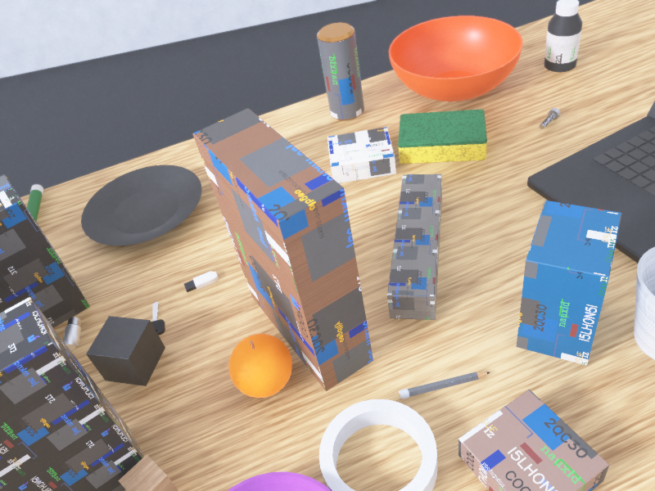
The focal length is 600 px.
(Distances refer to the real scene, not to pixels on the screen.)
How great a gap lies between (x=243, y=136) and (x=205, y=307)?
0.246 m

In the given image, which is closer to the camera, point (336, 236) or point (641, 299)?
point (336, 236)

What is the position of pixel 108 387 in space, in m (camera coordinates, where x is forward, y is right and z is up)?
(0.627, -0.228, -0.148)

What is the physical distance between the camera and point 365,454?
0.532 m

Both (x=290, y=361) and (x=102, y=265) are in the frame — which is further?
(x=102, y=265)

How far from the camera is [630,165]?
28.78 inches

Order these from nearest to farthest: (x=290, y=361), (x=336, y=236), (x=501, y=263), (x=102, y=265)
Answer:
1. (x=336, y=236)
2. (x=290, y=361)
3. (x=501, y=263)
4. (x=102, y=265)

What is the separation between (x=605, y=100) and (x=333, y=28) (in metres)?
0.398

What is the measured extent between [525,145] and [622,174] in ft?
0.441

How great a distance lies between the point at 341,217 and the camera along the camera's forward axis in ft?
1.519

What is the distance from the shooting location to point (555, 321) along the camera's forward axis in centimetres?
53.8

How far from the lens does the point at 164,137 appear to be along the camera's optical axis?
2.663 m

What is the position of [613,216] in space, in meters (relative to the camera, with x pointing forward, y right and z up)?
(0.523, 0.248, 0.025)

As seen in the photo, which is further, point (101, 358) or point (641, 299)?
point (101, 358)

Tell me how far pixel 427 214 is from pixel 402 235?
1.68 inches

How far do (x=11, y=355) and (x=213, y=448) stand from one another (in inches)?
8.49

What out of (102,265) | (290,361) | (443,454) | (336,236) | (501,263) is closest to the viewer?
(336,236)

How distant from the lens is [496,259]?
2.204ft

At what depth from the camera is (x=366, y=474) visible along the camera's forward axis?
0.519m

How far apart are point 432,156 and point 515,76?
0.246 m

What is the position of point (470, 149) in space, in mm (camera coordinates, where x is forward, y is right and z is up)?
(788, 187, 126)

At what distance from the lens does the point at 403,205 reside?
2.305 feet

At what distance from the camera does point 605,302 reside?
60.9cm
